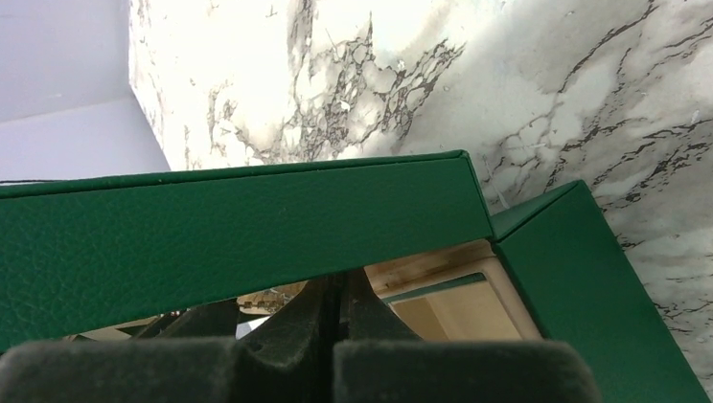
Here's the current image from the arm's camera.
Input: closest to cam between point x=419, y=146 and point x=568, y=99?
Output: point x=568, y=99
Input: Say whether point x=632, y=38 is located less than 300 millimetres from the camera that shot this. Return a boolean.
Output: true
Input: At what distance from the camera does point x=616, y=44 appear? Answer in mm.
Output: 134 millimetres
